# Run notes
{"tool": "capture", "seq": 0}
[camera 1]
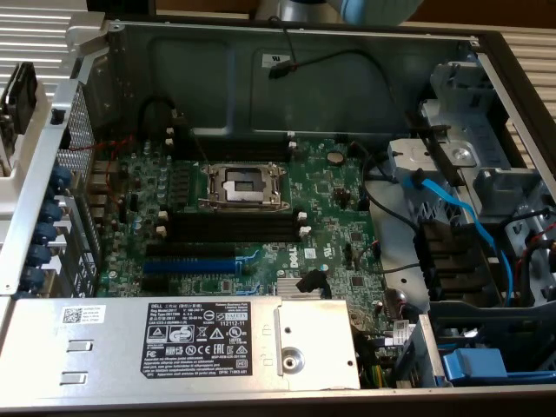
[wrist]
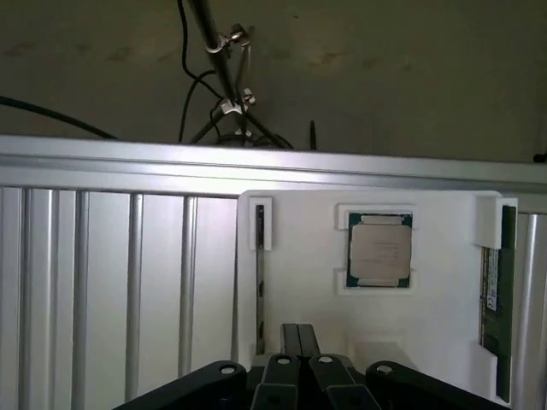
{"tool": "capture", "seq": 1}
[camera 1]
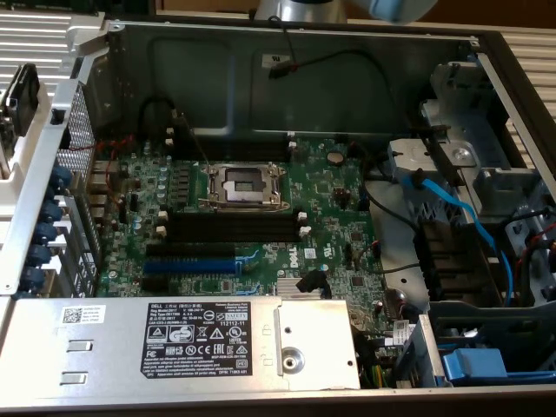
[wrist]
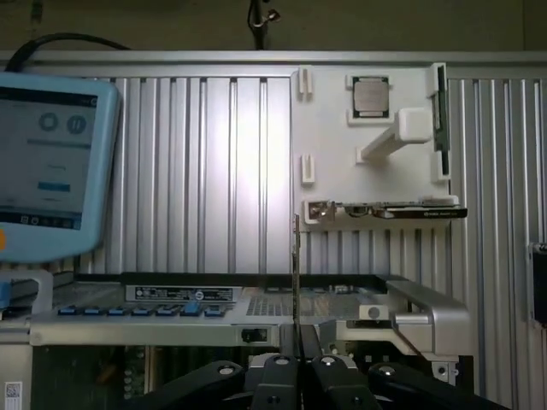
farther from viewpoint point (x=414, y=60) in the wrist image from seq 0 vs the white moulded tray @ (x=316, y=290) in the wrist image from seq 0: point (x=414, y=60) in the wrist image from seq 0
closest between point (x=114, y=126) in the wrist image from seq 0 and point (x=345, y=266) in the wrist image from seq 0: point (x=345, y=266) in the wrist image from seq 0
